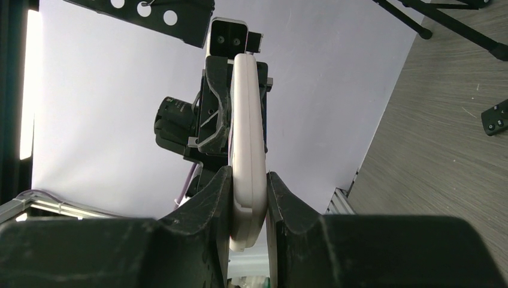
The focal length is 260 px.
Should you shift left or right to be lined up with the black remote? Right.
